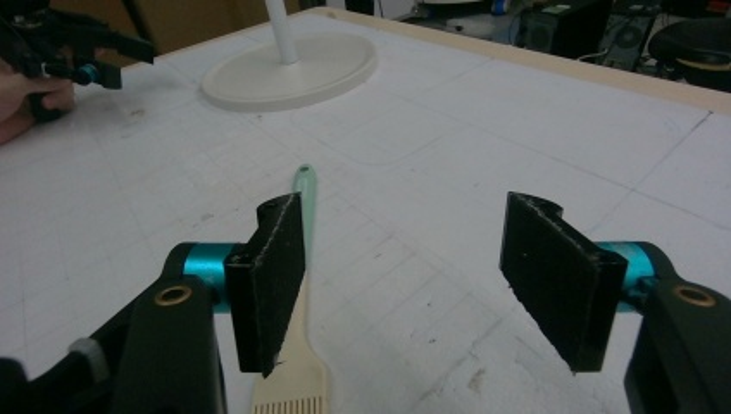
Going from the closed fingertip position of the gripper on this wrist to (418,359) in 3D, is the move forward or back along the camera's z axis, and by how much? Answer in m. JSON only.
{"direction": "forward", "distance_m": 0.054}

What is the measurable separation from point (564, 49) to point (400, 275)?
1.685m

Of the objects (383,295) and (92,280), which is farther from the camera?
(92,280)

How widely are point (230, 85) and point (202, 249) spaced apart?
377mm

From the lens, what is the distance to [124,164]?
1.072 feet

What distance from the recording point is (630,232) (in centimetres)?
20.7

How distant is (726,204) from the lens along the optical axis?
8.47 inches

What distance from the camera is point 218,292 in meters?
0.073

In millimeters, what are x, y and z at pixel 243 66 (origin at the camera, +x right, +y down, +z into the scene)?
(-145, -171, 449)

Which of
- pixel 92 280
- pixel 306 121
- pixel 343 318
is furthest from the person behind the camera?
pixel 306 121

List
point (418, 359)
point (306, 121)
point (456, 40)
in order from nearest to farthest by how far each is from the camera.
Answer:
point (418, 359) < point (306, 121) < point (456, 40)

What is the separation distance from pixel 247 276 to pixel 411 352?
121 millimetres

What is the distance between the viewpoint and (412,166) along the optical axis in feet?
0.901

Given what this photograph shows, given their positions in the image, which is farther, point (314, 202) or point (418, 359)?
point (314, 202)

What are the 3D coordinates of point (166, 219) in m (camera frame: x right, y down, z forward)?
(-0.138, 0.008, 0.260)

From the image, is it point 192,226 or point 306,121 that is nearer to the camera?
point 192,226

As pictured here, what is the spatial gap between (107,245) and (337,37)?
37.3 cm

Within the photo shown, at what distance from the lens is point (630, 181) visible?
0.778ft

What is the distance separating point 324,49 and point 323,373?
39.8cm

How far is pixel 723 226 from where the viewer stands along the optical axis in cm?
20.3

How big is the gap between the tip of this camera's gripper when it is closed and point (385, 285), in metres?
0.092

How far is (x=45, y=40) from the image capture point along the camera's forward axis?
1.203 ft

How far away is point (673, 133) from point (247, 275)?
0.325 meters

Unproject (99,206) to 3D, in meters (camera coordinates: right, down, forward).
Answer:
(-0.202, -0.001, 0.284)

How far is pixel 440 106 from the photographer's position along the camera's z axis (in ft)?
1.114

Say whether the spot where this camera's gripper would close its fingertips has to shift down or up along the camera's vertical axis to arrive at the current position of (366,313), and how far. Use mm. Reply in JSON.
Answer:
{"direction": "down", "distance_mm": 44}

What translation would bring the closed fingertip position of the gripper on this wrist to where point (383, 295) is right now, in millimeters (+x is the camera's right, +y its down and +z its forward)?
(1, 37, 81)
